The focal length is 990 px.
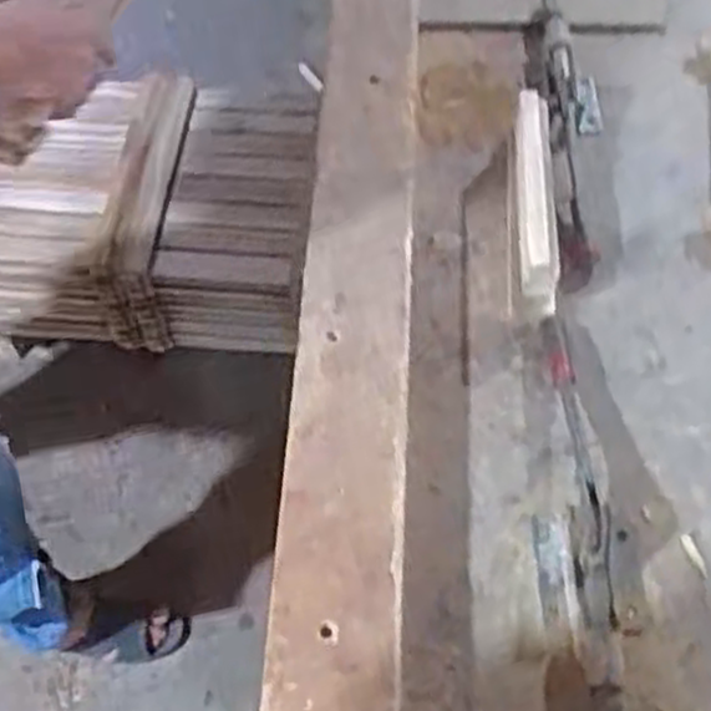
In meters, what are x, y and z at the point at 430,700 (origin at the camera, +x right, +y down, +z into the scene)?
(0.054, 0.249, 0.706)

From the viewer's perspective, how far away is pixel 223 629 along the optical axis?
4.871ft

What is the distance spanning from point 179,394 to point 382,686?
116.2 cm

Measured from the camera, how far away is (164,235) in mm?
1577

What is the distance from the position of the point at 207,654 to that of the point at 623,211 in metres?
0.91

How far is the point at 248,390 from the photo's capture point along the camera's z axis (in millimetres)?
1738

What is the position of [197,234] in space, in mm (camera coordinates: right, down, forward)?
(-253, -192, 1576)

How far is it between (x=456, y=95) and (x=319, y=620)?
2.039ft

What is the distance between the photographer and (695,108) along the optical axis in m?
1.06

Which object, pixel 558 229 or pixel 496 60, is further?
pixel 496 60

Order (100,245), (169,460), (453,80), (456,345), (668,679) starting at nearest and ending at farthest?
(668,679)
(456,345)
(453,80)
(100,245)
(169,460)

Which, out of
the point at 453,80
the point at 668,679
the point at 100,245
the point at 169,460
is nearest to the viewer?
the point at 668,679

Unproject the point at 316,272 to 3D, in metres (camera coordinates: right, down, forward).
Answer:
(-0.034, -0.073, 0.874)

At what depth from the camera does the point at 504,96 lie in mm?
1085

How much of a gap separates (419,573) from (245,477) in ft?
2.88

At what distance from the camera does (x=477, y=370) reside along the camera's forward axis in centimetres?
87.1

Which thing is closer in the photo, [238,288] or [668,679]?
[668,679]

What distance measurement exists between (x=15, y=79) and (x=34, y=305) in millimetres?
902

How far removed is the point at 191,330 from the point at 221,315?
71 millimetres

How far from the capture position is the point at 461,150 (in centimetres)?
104.3

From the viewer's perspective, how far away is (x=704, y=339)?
2.927 feet

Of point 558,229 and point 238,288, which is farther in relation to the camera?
point 238,288

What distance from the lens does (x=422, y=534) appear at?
0.79 metres
